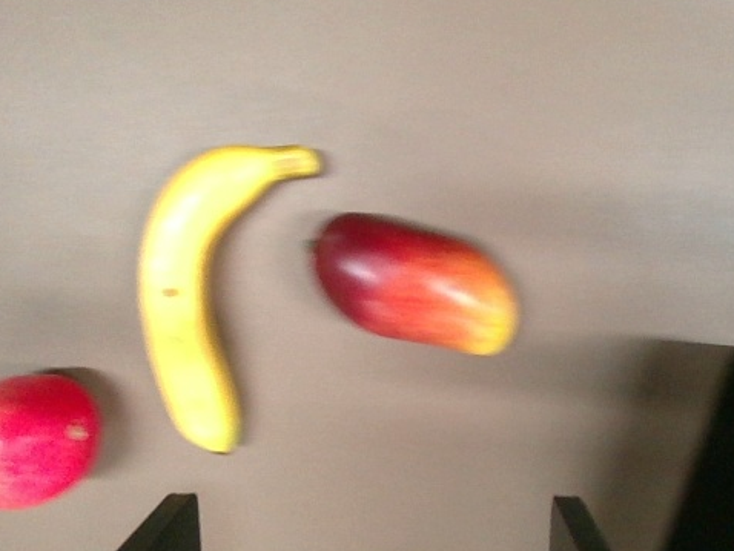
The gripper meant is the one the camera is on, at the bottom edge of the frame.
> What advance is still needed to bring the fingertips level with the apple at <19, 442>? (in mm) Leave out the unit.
151
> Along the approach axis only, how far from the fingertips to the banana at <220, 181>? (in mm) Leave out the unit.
172
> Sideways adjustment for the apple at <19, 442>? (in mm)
201 left
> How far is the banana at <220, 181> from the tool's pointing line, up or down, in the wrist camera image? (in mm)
114 up
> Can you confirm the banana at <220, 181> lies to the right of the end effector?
no
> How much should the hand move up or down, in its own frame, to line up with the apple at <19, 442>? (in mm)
27 down
